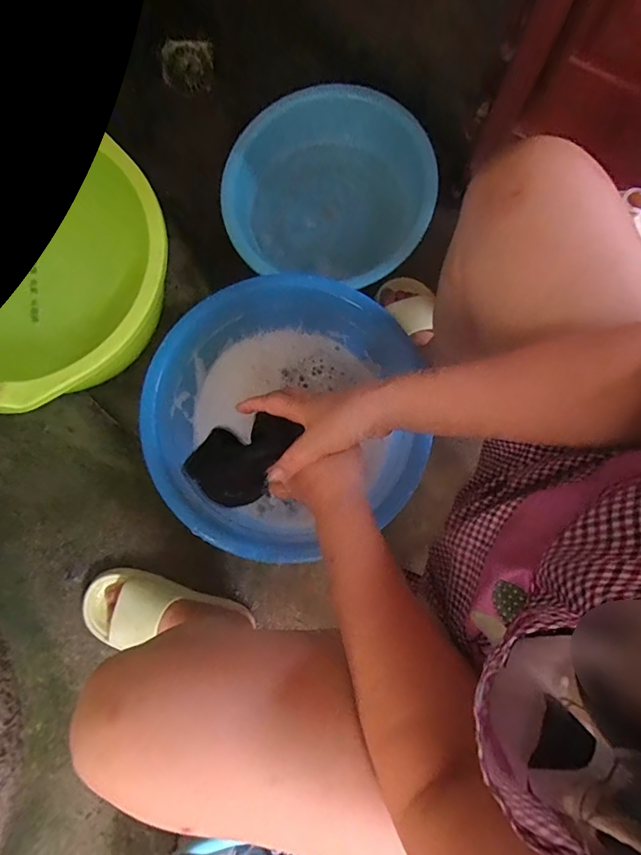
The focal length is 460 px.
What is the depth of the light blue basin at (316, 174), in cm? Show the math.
Opposite edges: (220, 186), (439, 186)
Real size ~ 37.4 cm
Size in pixels = 439 - 220 = 219 px
Distance from the camera = focal length * real size / size in pixels = 460 * 37.4 / 219 = 78.6 cm
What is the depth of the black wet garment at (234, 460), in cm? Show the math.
Opposite edges: (264, 412), (211, 502)
Real size ~ 10.4 cm
Size in pixels = sqrt((264 - 211)**2 + (502 - 412)**2) = 104 px
Distance from the camera = focal length * real size / size in pixels = 460 * 10.4 / 104 = 46.0 cm
